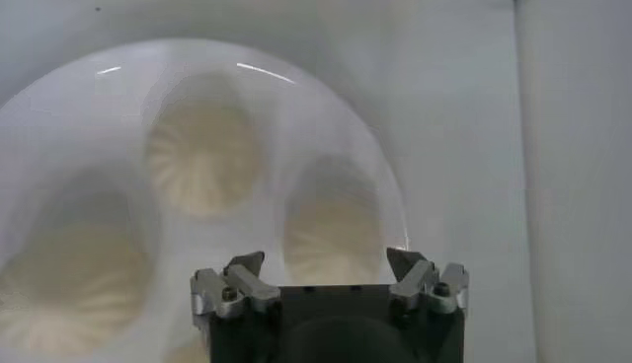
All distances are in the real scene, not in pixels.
1. Judging from the image, how far is the spot at pixel (x=136, y=162) from the spot at pixel (x=52, y=37)? Reply in plain English.
The spot at pixel (x=136, y=162) and the spot at pixel (x=52, y=37) sit about 0.103m from each other.
2. At what distance from the camera does the spot at pixel (x=591, y=282) appear? Reply in plain English.
Measured from the camera, the spot at pixel (x=591, y=282) is 0.300m away.
3. camera-to-spot at pixel (x=599, y=257) minus camera-to-spot at pixel (x=17, y=163)? Reply in plain English.
In this image, the spot at pixel (x=599, y=257) is behind the spot at pixel (x=17, y=163) by roughly 0.087m.
4. Looking at this photo, what's the depth of the spot at pixel (x=55, y=108)? Reply in plain English.
In this image, the depth of the spot at pixel (x=55, y=108) is roughly 0.209m.
5. What's the depth of the spot at pixel (x=593, y=271) in this frame? Reply in plain English.
The distance between the lens and the spot at pixel (x=593, y=271) is 0.297m.
6. Quick one: depth of the spot at pixel (x=136, y=162)? Reply in plain English.
The spot at pixel (x=136, y=162) sits 0.235m from the camera.
7. What's the camera depth reading for the spot at pixel (x=52, y=37)? Reply in plain English.
The spot at pixel (x=52, y=37) has a depth from the camera of 0.226m.
8. What's the length of the vector from the spot at pixel (x=599, y=257) to the spot at pixel (x=593, y=271)? Reply in plain English.
The estimated distance from the spot at pixel (x=593, y=271) to the spot at pixel (x=599, y=257) is 0.015m.
